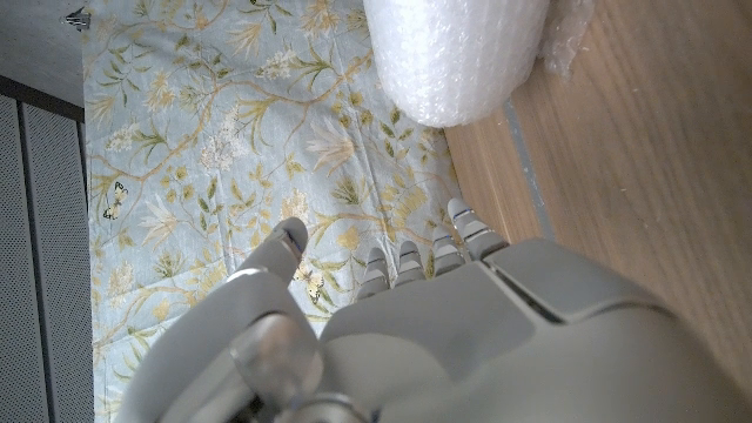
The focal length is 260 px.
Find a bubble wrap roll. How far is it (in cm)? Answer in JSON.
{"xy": [455, 46], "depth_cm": 16.1}
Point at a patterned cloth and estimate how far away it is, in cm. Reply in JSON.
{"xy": [249, 133], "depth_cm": 57.5}
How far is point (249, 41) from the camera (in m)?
0.63
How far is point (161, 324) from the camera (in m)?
0.54
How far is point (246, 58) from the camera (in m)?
0.62
